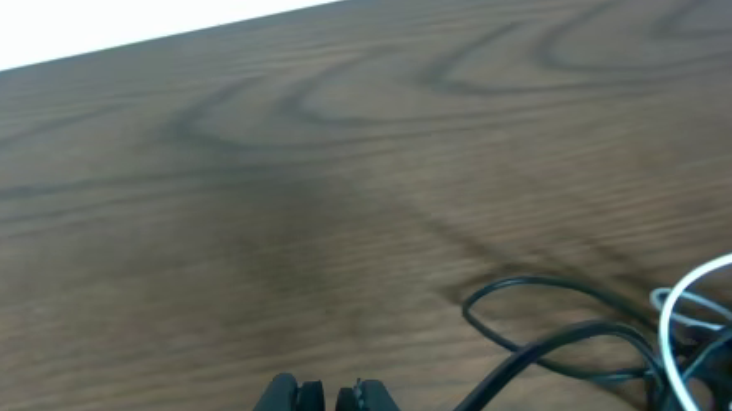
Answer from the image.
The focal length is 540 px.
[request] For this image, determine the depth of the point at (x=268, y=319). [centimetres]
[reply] 32.8 centimetres, roughly.
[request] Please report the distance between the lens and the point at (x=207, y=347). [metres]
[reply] Roughly 0.318 metres from the viewpoint.
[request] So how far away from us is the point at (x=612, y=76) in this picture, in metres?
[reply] It's 0.426 metres away.
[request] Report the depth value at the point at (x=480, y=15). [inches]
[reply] 17.9 inches or so.
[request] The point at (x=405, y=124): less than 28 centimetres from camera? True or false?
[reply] False.
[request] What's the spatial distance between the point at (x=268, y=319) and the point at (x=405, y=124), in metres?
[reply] It's about 0.174 metres.
